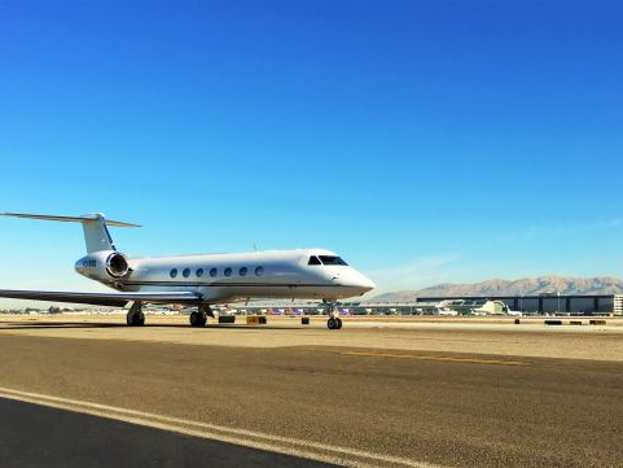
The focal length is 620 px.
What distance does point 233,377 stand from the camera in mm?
11377

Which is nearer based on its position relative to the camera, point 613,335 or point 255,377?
point 255,377

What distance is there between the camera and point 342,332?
28478 millimetres

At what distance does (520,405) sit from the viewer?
838 cm

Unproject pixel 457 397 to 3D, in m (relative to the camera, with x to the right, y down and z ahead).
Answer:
(2.11, 2.36, 9.02)

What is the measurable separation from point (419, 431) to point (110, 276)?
124ft

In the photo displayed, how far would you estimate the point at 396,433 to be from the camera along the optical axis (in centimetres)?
671

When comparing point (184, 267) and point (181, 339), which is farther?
point (184, 267)

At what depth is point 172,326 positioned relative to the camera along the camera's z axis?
3983cm

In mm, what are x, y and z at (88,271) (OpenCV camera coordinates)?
(-15546, 2633, 42395)

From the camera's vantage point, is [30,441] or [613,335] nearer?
[30,441]

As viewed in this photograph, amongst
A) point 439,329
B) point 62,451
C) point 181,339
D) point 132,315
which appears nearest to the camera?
point 62,451

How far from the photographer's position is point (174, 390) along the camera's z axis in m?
9.83

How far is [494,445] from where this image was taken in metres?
6.21

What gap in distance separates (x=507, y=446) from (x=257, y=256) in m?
29.5

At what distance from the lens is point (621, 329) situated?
33.5m

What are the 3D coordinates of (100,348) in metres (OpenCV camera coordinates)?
(-6.53, 3.53, 18.80)

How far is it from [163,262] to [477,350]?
26.9 meters

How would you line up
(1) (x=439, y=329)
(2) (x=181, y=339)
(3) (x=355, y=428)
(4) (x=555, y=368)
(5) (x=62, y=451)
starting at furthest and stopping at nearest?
(1) (x=439, y=329) → (2) (x=181, y=339) → (4) (x=555, y=368) → (3) (x=355, y=428) → (5) (x=62, y=451)

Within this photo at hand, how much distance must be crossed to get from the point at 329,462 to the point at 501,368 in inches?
310

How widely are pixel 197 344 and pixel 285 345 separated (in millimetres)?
3003

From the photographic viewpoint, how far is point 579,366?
517 inches

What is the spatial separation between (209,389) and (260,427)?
121 inches
